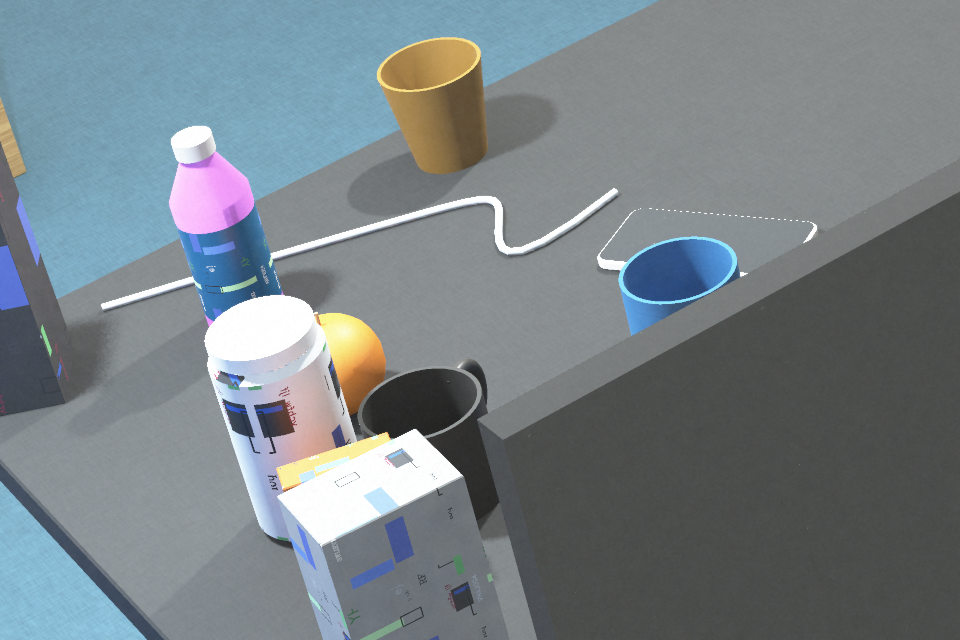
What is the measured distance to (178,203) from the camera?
7.087 ft

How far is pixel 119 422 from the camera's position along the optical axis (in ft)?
7.064

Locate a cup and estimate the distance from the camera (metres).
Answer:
(438, 102), 2.300 metres

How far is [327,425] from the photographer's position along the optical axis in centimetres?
193.8

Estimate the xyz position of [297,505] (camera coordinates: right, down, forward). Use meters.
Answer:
(-0.104, 0.105, 1.708)

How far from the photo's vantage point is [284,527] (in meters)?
1.970

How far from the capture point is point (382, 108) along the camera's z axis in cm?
448.7

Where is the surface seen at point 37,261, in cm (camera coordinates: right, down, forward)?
(-32.2, -4.3, 218.9)

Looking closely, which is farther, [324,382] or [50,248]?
[50,248]

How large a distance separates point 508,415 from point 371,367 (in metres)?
0.895

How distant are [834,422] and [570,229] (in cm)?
99.5

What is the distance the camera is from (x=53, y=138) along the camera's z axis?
4.645m

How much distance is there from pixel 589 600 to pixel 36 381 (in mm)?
1034

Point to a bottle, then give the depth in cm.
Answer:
(219, 226), 215.8 cm

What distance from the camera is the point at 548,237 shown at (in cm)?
222.3

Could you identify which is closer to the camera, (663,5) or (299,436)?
(299,436)

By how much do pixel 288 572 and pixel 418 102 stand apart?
483mm

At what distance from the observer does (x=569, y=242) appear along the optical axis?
7.285 feet
